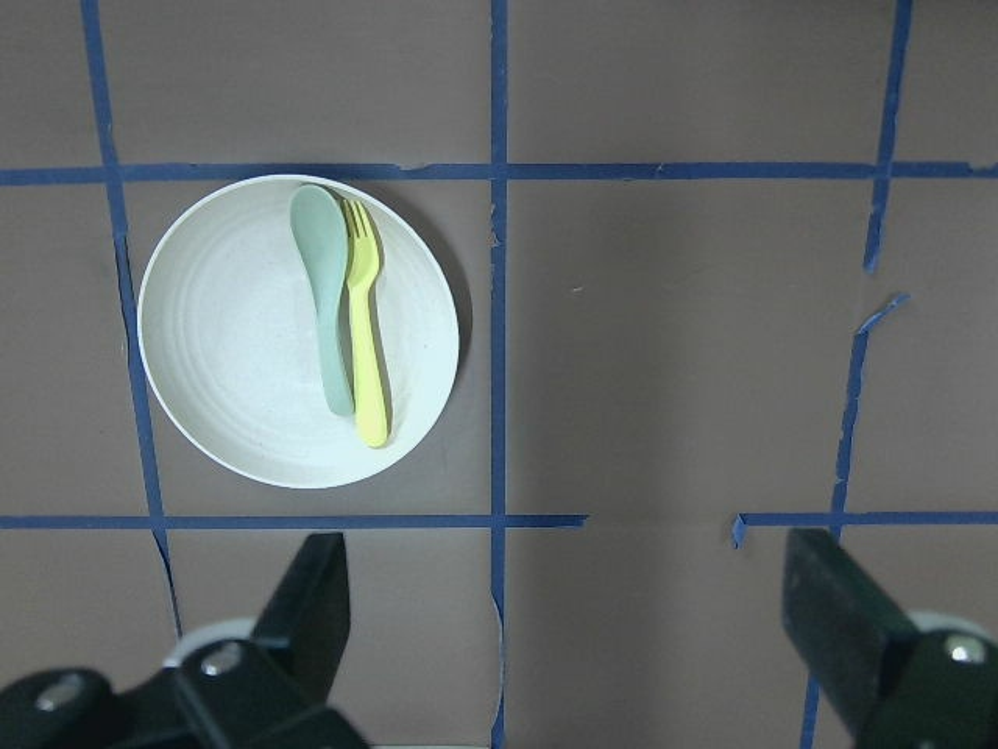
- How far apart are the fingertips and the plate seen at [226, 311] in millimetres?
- 375 millimetres
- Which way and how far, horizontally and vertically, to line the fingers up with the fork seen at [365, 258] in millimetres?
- 108 millimetres to the left, then 47 millimetres up
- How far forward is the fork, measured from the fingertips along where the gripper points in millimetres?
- 303 millimetres
